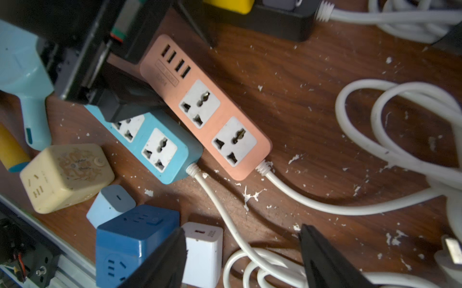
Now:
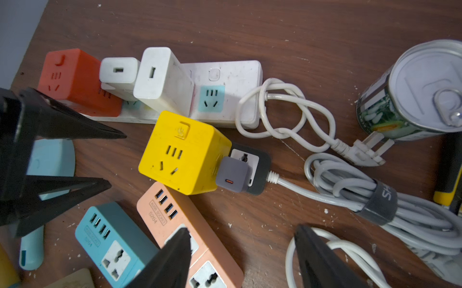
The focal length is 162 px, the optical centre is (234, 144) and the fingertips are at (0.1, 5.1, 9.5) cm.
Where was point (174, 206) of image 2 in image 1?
[186, 62]
